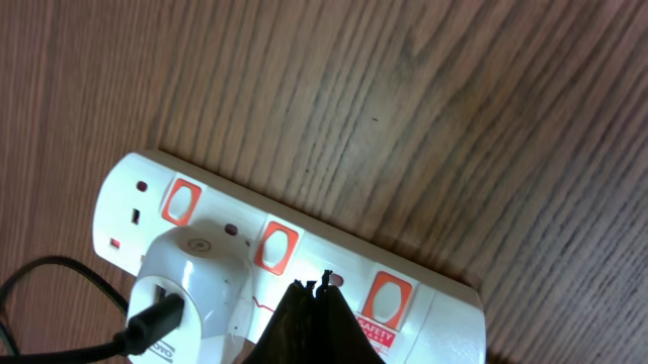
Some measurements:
- If you measured from the camera, would pixel [580, 19] or pixel [29, 301] be closer?
[A] pixel [580, 19]
[B] pixel [29, 301]
- A
- Give me the depth of pixel [166, 258].
[A] 0.058 m
[B] 0.126 m
- B
- Estimate the distance from the camera to pixel [451, 207].
[A] 0.088 m
[B] 0.398 m
[C] 0.145 m
[D] 0.240 m
- C
- Now find how far pixel [166, 258] is from pixel [477, 110].
[A] 0.030 m
[B] 0.138 m
[C] 0.064 m
- B
